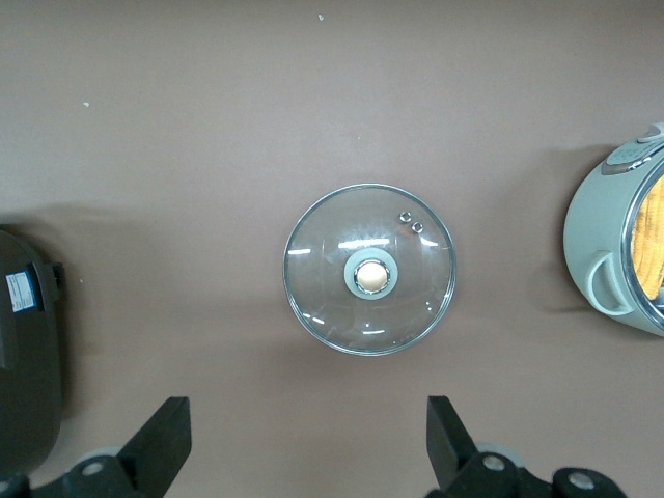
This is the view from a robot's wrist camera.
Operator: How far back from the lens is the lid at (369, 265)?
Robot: roughly 50.2 centimeters
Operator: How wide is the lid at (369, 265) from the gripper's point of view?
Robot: roughly 23.6 centimeters
